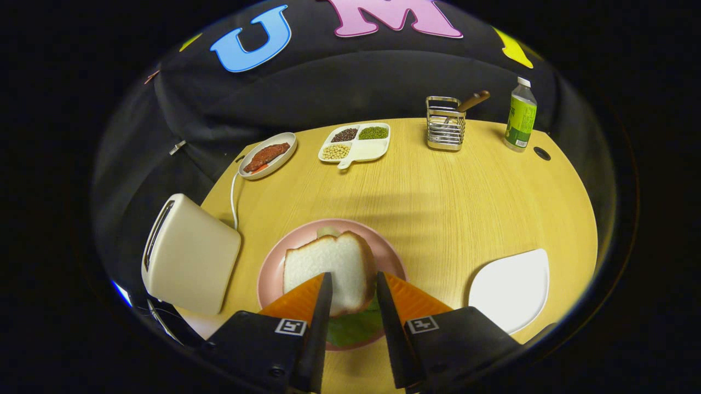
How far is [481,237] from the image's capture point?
0.202 metres

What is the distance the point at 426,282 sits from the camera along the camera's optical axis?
0.624 feet

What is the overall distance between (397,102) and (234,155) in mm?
784

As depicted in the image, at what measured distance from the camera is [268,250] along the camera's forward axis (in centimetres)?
27.9

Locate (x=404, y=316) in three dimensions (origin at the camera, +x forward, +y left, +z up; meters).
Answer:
(0.078, -0.027, -0.071)

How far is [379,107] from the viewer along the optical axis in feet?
1.558

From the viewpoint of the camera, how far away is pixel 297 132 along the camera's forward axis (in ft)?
1.917

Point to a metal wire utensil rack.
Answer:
(446, 123)

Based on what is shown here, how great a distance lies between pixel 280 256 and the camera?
0.780ft

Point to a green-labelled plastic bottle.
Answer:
(520, 115)

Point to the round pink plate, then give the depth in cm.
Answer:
[274,273], 22.3 cm

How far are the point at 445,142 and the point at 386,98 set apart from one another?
0.269 metres

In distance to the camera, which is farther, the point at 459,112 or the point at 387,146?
the point at 387,146

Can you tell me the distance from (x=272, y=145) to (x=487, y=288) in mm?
642

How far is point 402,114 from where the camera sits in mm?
483

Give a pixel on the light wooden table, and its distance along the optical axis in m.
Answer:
(449, 197), 0.259 m

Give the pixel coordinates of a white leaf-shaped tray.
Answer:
(512,287)

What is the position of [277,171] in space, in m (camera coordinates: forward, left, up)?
(0.434, 0.205, 0.101)

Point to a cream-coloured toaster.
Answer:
(189, 255)

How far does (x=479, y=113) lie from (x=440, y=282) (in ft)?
1.899

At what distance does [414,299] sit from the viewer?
9.5cm

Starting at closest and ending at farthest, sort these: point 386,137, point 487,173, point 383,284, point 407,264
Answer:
point 383,284 → point 407,264 → point 487,173 → point 386,137

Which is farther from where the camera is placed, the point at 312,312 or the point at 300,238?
the point at 300,238
